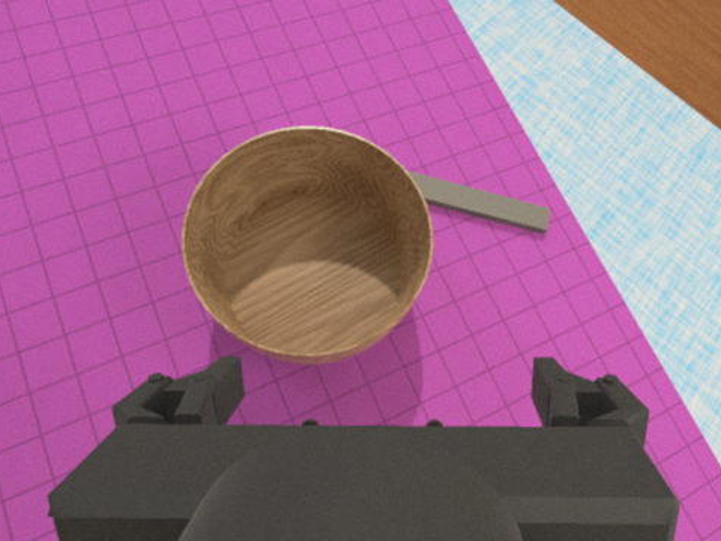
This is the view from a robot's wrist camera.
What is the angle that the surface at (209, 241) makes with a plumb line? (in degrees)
roughly 6°
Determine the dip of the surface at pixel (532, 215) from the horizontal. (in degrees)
roughly 0°
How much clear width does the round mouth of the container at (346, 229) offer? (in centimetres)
roughly 11.8 centimeters
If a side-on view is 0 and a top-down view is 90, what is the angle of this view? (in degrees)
roughly 72°
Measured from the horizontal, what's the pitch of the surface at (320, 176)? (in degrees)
roughly 81°
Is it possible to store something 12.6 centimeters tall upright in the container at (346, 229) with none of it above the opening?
no
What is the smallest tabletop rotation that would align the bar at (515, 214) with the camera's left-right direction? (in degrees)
roughly 14°
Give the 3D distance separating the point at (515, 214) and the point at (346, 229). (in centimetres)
roughly 11.6 centimeters
